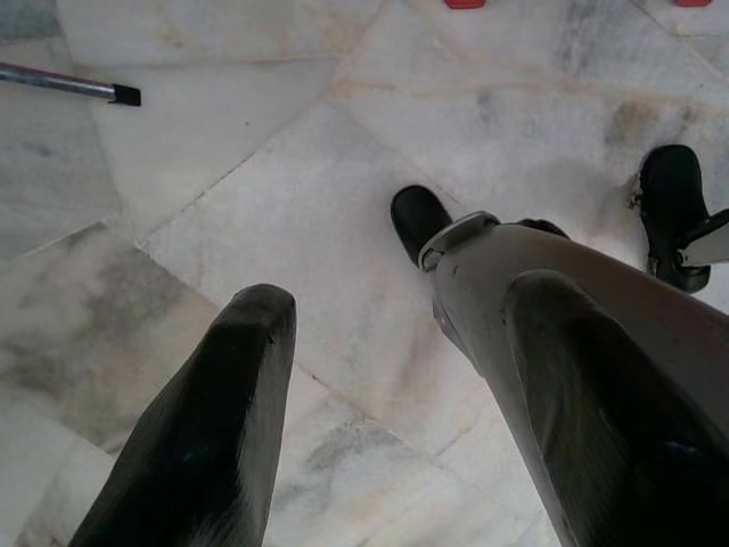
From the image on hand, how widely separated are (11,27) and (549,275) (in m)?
0.764

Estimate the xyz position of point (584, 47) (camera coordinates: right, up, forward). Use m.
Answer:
(0.275, 0.294, 0.590)

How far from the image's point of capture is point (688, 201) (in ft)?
1.924

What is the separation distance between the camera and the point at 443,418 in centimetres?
68.5

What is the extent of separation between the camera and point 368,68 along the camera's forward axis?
592mm

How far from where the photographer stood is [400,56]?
1.932ft

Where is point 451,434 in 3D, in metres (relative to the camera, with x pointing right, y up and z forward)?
(0.122, -0.235, 0.690)

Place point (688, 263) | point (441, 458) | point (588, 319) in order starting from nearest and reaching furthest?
1. point (588, 319)
2. point (688, 263)
3. point (441, 458)

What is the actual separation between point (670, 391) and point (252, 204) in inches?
23.92

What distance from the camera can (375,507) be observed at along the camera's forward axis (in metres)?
0.724

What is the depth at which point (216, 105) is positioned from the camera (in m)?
0.600

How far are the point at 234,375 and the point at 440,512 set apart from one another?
0.759m

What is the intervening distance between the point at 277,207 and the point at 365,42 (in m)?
0.240

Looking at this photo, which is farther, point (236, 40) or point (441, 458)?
point (441, 458)

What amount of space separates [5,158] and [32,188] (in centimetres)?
5.0

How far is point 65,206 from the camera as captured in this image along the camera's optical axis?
2.064 feet

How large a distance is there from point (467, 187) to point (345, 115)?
7.36 inches

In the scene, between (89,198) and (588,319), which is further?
(89,198)

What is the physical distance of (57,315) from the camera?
663mm

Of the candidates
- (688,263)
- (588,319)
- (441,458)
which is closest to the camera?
(588,319)

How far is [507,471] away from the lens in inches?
27.67

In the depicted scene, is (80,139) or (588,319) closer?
(588,319)

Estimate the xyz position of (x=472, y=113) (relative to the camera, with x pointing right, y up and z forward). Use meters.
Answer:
(0.134, 0.213, 0.604)
